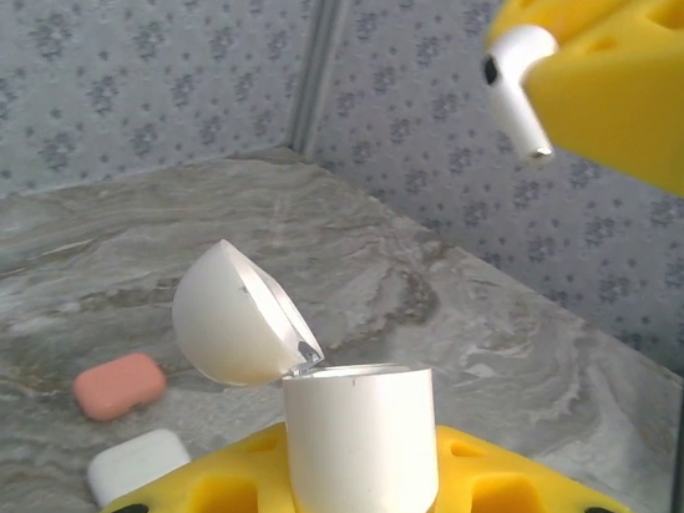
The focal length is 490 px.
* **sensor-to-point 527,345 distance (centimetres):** 58.0
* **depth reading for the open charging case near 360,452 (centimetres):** 5.8
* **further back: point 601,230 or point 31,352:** point 601,230
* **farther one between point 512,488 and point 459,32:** point 459,32
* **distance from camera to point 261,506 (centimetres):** 6.0
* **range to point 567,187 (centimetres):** 70.3
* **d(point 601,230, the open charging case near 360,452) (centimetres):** 73.6
